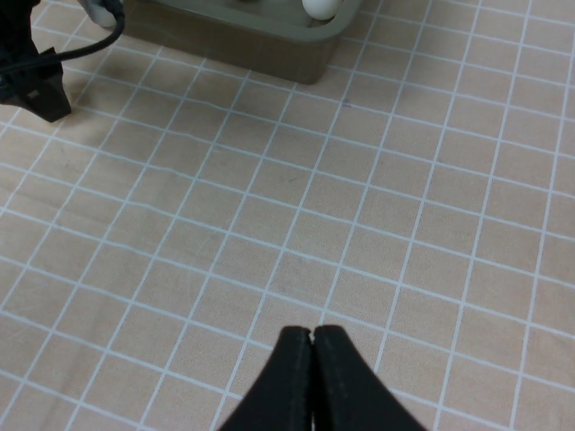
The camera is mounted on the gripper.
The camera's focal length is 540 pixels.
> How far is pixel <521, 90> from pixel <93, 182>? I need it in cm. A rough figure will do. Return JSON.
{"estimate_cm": 39}
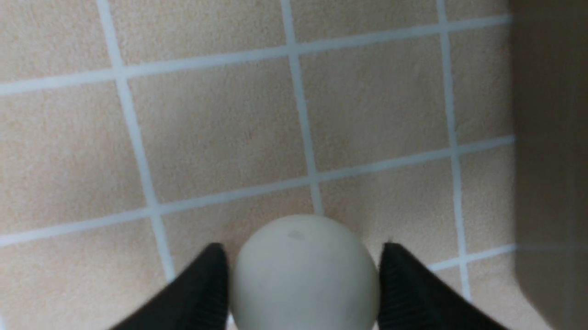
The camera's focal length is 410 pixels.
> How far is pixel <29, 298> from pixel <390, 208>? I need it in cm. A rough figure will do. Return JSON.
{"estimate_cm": 11}
